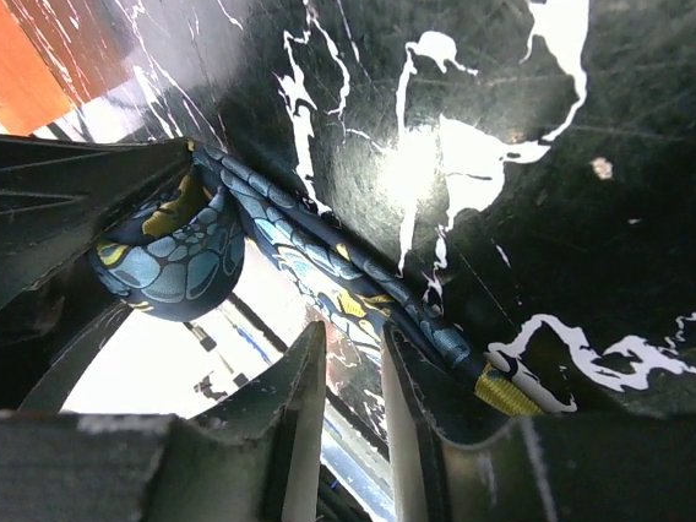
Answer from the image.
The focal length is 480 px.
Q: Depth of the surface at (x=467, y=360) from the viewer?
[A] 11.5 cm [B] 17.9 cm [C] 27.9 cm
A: [A]
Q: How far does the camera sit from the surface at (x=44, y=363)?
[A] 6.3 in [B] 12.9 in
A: [A]
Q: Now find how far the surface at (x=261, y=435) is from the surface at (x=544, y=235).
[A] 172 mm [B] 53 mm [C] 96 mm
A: [B]
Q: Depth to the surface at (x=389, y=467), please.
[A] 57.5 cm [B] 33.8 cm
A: [B]
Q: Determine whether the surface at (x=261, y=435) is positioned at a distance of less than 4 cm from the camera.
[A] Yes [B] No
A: [B]
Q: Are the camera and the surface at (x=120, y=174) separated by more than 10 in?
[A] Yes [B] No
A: [B]
